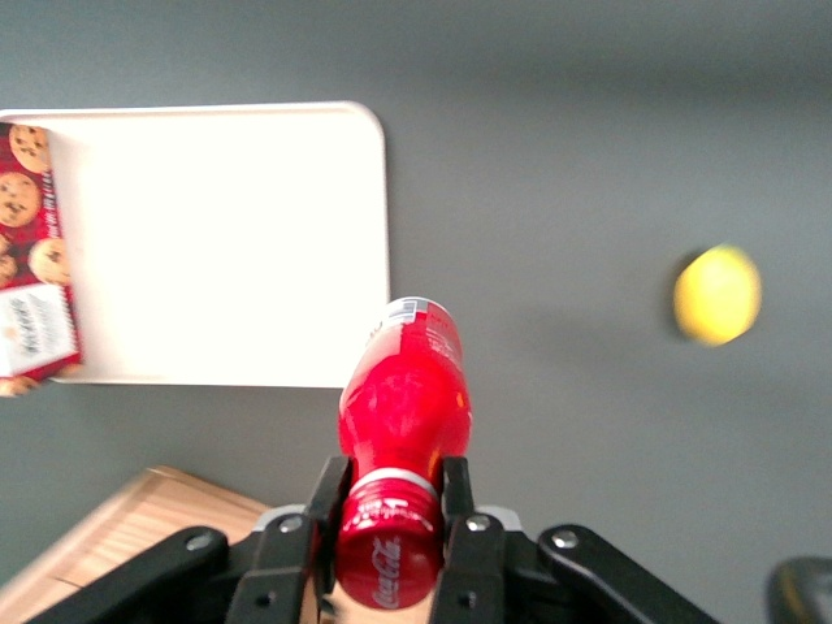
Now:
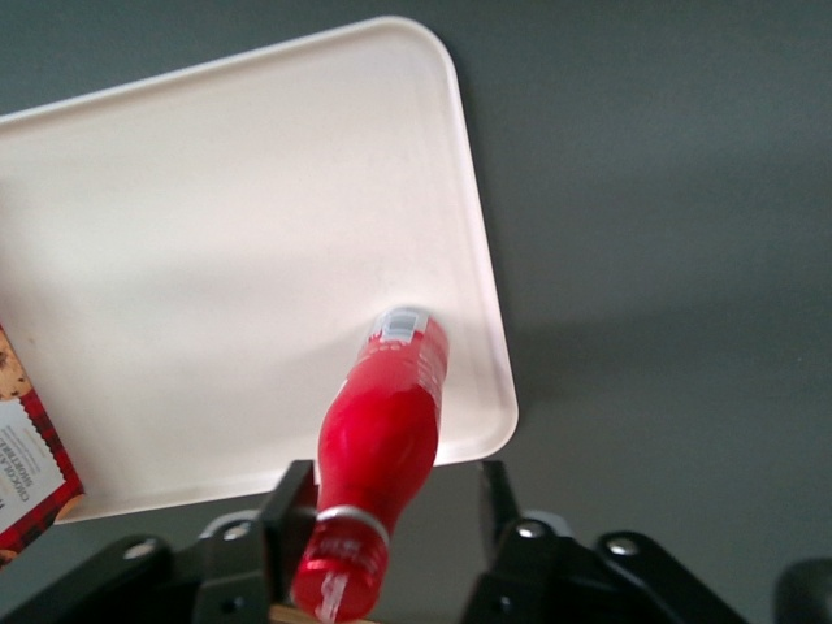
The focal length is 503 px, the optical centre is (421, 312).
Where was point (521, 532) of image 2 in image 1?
on the gripper
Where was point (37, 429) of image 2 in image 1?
[66, 310]
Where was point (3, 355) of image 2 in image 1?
[57, 254]
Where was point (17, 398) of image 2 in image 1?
[60, 285]
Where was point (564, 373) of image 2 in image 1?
hidden
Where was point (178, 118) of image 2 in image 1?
[214, 134]
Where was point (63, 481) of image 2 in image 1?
[74, 351]
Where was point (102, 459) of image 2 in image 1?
[103, 343]
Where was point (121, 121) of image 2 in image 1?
[179, 127]
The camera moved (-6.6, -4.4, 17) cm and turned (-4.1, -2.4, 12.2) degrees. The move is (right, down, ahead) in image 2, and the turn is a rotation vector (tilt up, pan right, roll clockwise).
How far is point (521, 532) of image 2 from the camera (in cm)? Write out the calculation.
In image 1: it moves with the camera, so can't triangulate
Depth by eye ~ 10.4 cm
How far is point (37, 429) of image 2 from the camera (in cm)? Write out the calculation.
In image 1: (66, 310)
Lens distortion: small
Without the rotation = (66, 310) rotated by (4.1, 2.4, -12.2) degrees = (101, 346)
Shift in y = 346 - 429 = -83 px
Pixels from centre = 346 - 312 = 34 px
Depth = (focal length * move down - pixels from centre * move ahead) / shift = (503 * (-4.4) - 34 * 17) / (-83) = (-2213.2 - 578) / (-83) = -2791.2 / (-83) = 33.6 cm
